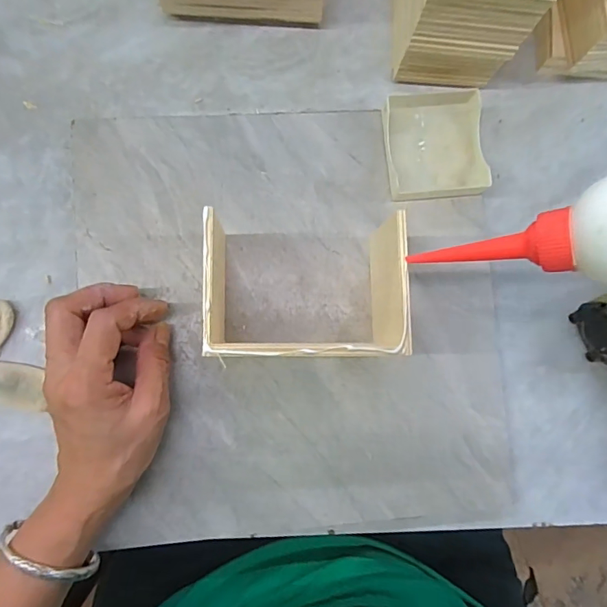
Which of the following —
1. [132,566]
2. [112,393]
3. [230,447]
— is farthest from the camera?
[132,566]

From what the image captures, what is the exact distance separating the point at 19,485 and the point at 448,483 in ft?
0.994

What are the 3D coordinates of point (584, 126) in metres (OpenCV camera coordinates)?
(0.229, -0.144, 0.363)

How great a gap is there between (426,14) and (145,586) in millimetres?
487

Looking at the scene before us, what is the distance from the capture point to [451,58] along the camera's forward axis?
311 mm

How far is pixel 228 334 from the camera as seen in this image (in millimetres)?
320

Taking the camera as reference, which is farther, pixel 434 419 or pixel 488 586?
pixel 488 586

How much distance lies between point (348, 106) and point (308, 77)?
0.038m

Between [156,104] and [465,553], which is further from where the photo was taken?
[465,553]

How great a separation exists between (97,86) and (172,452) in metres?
0.275

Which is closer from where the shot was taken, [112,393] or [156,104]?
[112,393]

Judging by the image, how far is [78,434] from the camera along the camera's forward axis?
0.815ft

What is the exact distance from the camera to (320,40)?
348 mm

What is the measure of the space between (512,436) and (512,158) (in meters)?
0.217

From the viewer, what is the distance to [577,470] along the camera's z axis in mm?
339

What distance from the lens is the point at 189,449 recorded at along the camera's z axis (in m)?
0.311

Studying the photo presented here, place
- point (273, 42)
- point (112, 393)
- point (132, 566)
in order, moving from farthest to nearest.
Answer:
point (132, 566) > point (273, 42) > point (112, 393)

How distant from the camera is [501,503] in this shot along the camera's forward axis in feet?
1.067

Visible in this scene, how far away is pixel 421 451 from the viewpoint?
0.323 m

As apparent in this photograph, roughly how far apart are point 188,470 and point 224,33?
32.8 cm

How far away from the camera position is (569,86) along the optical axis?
36.2cm

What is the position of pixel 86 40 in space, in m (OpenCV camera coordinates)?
(-0.166, -0.200, 0.339)

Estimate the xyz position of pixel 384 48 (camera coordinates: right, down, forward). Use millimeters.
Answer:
(64, -202, 352)
